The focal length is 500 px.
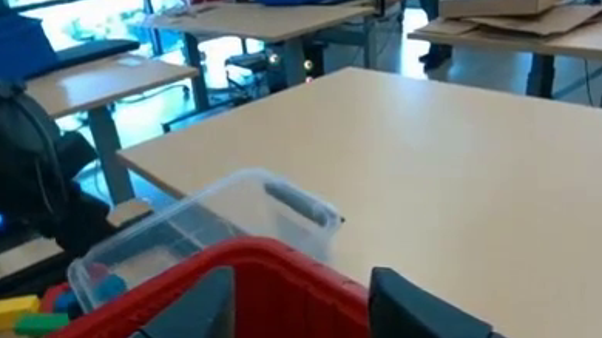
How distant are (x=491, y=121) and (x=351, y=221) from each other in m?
0.432

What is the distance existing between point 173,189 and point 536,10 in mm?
1225

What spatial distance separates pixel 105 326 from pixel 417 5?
11.392ft

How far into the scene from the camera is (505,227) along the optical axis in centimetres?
68.1

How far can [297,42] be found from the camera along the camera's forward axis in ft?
9.654

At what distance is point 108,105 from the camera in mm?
2025

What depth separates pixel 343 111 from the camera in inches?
44.89

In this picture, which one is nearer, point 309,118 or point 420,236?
point 420,236

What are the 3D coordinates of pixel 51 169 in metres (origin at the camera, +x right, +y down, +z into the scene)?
(-0.245, 0.000, 0.474)

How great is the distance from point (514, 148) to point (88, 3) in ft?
14.344

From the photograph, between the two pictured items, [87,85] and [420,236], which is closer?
[420,236]

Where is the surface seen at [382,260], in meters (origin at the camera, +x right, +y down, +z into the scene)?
(0.102, 0.117, 0.643)

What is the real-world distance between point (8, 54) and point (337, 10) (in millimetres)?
1758

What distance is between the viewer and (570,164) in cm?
81.8

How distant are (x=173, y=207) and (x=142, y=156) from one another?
18.51 inches

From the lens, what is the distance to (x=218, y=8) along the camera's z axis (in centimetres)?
360.2

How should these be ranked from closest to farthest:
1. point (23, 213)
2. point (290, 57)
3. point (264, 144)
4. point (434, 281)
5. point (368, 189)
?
point (23, 213), point (434, 281), point (368, 189), point (264, 144), point (290, 57)

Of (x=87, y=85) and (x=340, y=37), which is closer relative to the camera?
(x=87, y=85)

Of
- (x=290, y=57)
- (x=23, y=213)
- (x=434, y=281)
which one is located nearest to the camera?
(x=23, y=213)

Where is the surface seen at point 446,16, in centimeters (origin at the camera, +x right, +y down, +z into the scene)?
(48.7, -51.3, 176.9)

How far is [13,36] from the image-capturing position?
2159 millimetres

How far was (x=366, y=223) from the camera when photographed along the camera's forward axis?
2.376ft

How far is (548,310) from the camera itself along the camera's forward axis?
53.8cm
